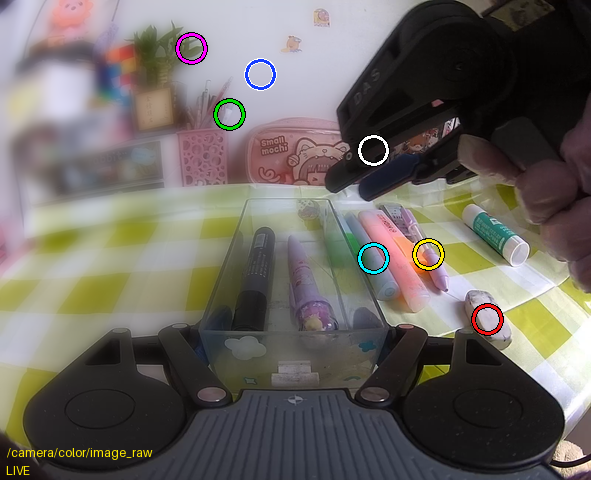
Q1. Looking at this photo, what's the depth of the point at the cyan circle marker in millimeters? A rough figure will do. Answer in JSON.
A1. {"answer_mm": 209}

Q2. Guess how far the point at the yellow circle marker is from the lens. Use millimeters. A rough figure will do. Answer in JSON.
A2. {"answer_mm": 215}

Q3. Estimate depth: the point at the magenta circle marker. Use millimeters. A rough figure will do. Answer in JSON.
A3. {"answer_mm": 316}

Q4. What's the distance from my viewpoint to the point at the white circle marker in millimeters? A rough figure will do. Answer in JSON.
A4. {"answer_mm": 131}

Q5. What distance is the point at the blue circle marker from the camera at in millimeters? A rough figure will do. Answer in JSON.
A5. {"answer_mm": 386}

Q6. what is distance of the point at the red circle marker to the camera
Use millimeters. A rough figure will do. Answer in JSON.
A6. {"answer_mm": 142}

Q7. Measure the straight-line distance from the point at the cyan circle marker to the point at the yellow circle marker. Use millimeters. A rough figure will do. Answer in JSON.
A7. {"answer_mm": 53}

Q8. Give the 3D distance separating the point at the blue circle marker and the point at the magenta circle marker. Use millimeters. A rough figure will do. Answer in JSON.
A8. {"answer_mm": 124}

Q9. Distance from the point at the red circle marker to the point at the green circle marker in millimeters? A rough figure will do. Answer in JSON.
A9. {"answer_mm": 385}

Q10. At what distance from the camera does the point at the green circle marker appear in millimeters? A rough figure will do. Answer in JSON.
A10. {"answer_mm": 353}

